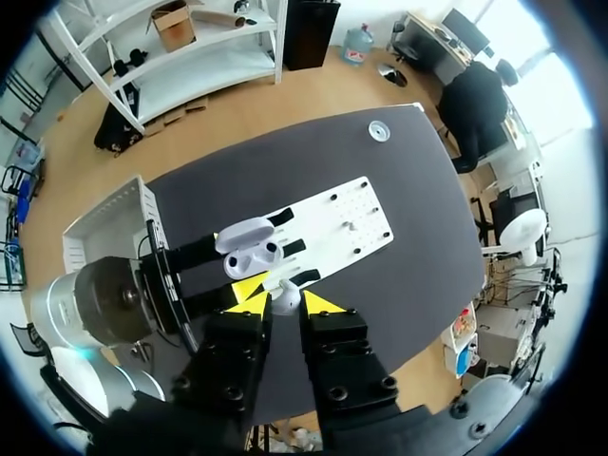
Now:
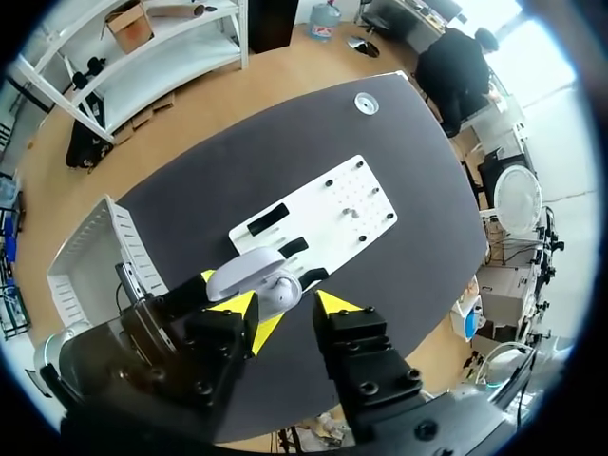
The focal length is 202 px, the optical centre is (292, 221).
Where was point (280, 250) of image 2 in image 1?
[282, 248]
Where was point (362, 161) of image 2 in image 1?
[366, 182]
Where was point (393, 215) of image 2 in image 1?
[389, 234]
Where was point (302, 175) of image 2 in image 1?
[311, 187]
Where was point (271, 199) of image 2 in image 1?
[280, 204]
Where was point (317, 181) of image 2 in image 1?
[323, 195]
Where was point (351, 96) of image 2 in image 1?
[366, 122]
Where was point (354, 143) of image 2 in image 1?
[363, 166]
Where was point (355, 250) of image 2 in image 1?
[349, 260]
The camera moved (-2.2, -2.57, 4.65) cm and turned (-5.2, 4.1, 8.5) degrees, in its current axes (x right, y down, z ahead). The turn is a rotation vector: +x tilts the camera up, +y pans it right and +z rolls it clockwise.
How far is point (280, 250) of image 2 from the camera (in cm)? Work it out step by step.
In image 1: (282, 248)
Lens distortion: small
With the camera's turn undone = (282, 248) rotated by (5.2, -4.1, -8.5) degrees = (270, 232)
Disparity in y = 232 - 250 = -18 px
Pixels from centre = 232 - 221 = 11 px
Depth = (focal length * move down - pixels from centre * move ahead) / disparity = (202 * (-2.57) - 11 * 4.65) / (-18) = (-519.14 - 51.15) / (-18) = -570.29 / (-18) = 31.7 cm
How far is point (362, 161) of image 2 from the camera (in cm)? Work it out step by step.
In image 1: (366, 182)
Lens distortion: too large to triangulate
Estimated depth: about 37.1 cm
